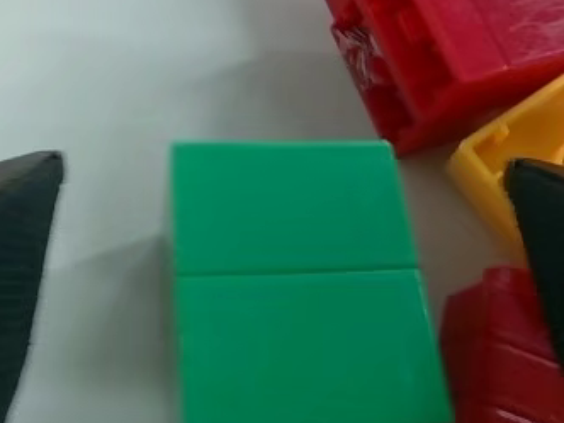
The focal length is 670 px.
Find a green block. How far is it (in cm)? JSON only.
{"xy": [259, 208], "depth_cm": 9.2}
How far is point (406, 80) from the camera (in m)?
0.111
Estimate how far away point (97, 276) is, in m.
0.110
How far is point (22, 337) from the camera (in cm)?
8.3
